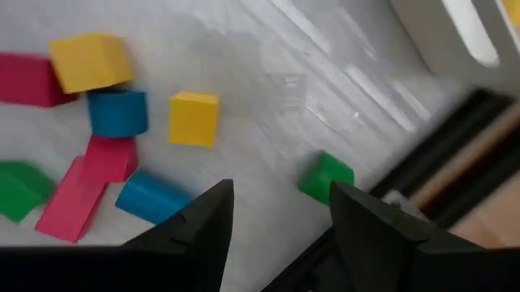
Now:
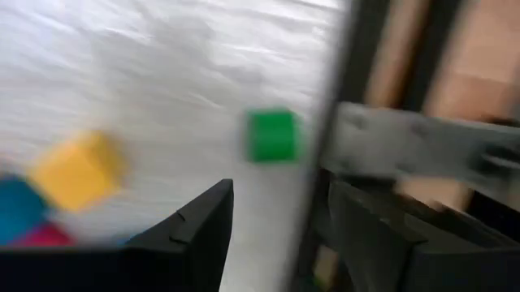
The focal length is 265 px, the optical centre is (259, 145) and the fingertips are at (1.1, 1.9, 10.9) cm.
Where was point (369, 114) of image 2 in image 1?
[405, 206]
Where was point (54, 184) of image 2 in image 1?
[173, 113]
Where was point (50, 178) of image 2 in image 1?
[174, 106]
